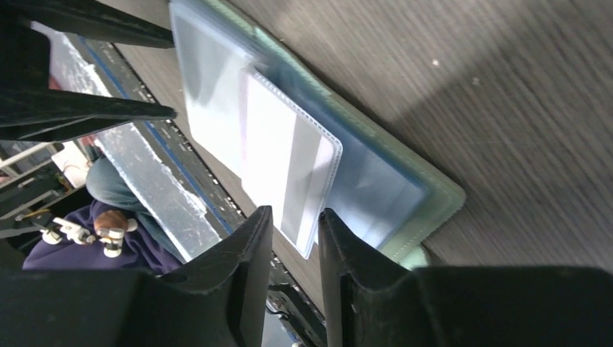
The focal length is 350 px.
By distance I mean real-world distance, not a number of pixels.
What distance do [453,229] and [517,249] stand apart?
2.1 centimetres

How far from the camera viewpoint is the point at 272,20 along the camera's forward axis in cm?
13.0

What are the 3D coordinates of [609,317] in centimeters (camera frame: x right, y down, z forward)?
(2.8, 1.3, 3.2)

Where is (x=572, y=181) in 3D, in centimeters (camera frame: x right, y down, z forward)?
(6.6, 0.2, 8.6)

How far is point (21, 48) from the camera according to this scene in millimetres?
174

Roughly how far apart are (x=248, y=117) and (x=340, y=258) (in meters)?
0.091

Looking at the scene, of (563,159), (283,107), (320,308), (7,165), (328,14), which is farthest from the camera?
(7,165)

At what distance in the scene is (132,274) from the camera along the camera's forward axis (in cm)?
3.4

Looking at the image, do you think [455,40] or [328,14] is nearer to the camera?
[455,40]

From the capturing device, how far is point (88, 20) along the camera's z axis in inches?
6.14

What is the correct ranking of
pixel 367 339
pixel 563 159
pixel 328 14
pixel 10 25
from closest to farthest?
pixel 367 339, pixel 563 159, pixel 328 14, pixel 10 25

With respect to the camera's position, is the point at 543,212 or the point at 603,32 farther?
the point at 543,212

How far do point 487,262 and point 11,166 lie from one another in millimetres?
4057

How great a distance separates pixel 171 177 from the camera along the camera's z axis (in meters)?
0.397

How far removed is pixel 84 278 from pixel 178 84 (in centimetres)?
22.3

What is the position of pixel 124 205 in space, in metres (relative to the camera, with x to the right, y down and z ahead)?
(-0.467, 0.081, 0.873)

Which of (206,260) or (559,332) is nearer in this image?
(559,332)

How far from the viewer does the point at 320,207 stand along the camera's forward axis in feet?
0.499

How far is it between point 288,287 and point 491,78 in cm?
27.2

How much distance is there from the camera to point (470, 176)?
107 mm

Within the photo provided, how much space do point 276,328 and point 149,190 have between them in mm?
320

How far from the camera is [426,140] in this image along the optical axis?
11.1 cm

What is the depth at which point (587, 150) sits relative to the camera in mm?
79
